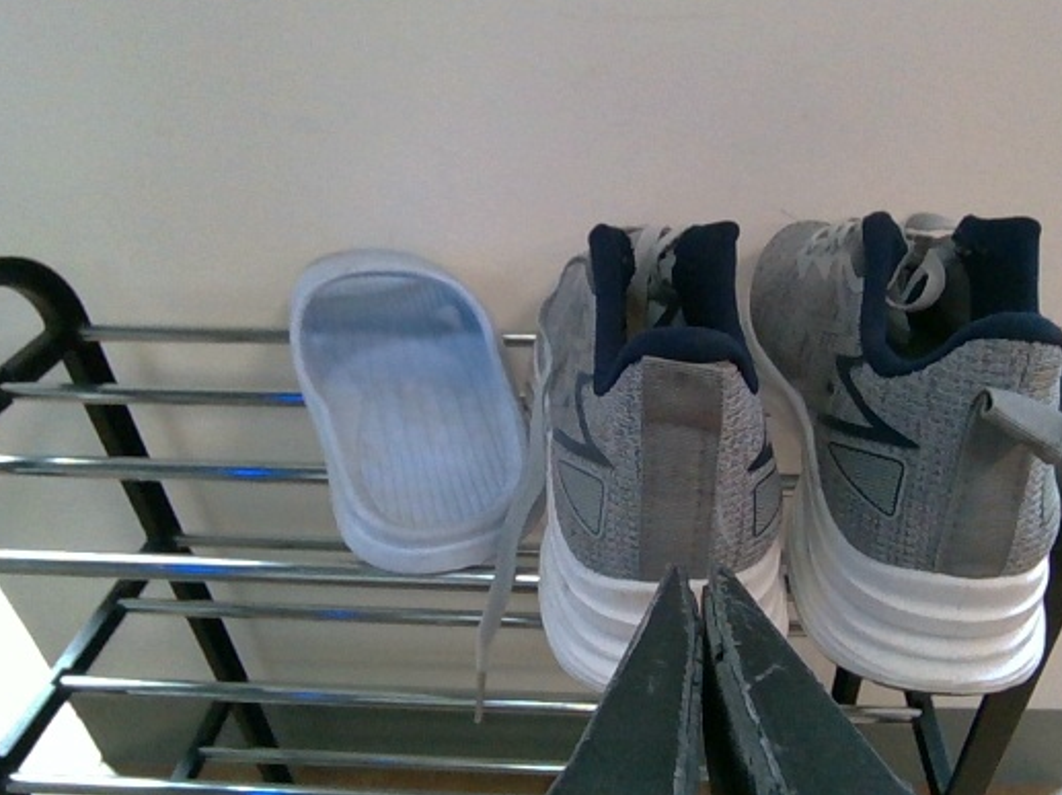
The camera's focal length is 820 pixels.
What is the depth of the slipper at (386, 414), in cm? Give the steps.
Real size: about 8.4 cm
Edges: (319, 433), (511, 380)
Apparent size = sqrt((511 - 319)^2 + (433 - 380)^2) = 199 px
Depth = focal length * real size / apparent size = 820 * 8.4 / 199 = 34.6 cm
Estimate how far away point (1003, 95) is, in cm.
40.0
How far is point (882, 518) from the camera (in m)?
0.223
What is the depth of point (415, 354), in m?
0.399
